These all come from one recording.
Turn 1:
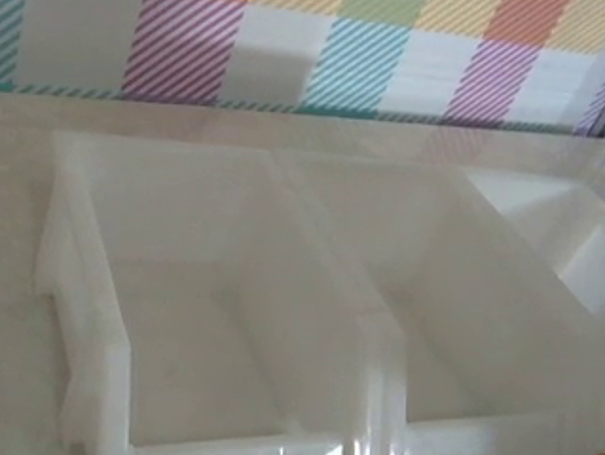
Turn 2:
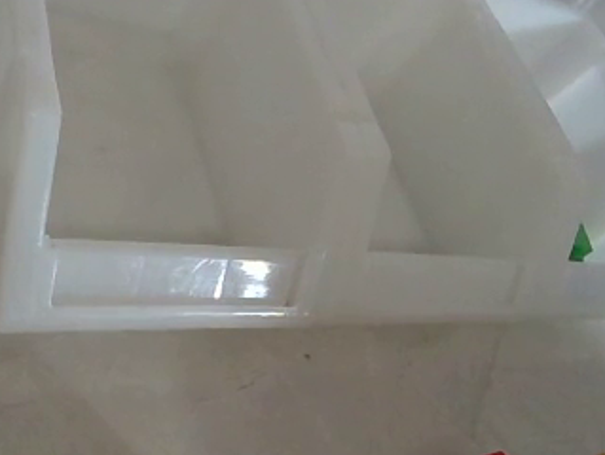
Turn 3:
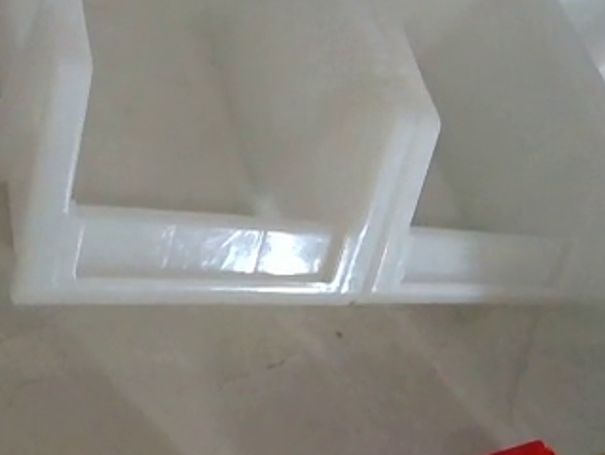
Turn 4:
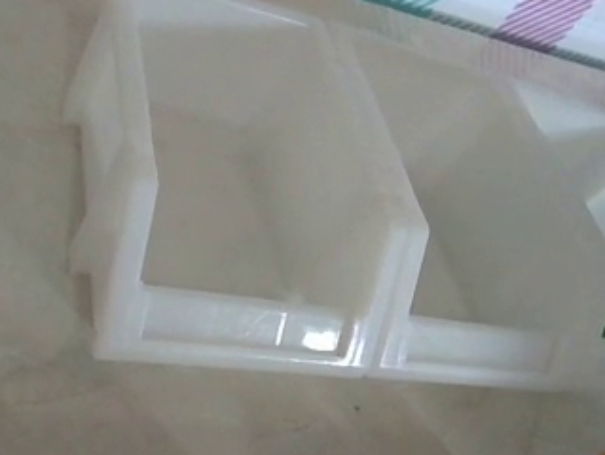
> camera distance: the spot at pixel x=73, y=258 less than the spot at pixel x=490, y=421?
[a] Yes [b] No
a
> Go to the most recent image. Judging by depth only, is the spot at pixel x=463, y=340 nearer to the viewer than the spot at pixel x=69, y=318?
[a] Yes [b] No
b
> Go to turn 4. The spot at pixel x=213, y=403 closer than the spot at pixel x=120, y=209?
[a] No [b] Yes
a
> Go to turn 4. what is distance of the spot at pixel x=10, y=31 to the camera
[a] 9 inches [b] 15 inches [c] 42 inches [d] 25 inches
b
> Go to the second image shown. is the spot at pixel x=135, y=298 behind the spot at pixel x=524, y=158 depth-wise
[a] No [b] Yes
a
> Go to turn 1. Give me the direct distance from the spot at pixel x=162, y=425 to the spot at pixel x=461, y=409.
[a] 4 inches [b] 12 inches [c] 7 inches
c
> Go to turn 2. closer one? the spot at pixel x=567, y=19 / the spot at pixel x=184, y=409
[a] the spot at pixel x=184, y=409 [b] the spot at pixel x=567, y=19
a
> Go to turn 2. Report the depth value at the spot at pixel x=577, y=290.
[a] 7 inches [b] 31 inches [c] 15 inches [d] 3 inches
c
